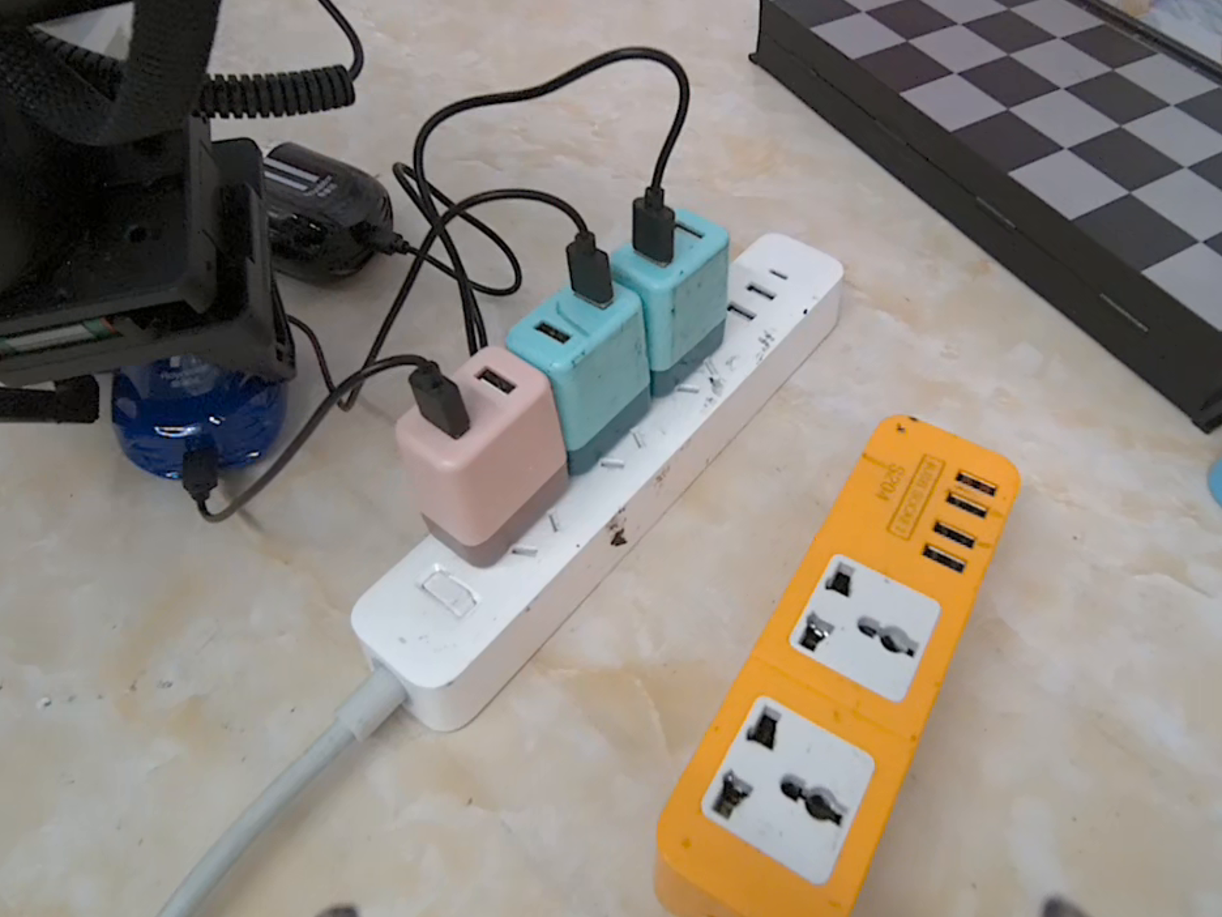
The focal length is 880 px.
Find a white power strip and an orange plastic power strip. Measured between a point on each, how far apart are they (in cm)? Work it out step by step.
White power strip: pixel (452, 623), depth ≈ 25.1 cm
Orange plastic power strip: pixel (773, 819), depth ≈ 21.3 cm
Difference in the image plane ≈ 9.7 cm
Depth difference = 25.1 - 21.3 = 3.8 cm
Total distance = sqrt(difference in the image plane^2 + depth difference^2) = sqrt(9.7^2 + 3.8^2) = 10.4 cm
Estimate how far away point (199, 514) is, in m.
0.30
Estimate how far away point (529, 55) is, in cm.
51.2
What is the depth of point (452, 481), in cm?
23.1
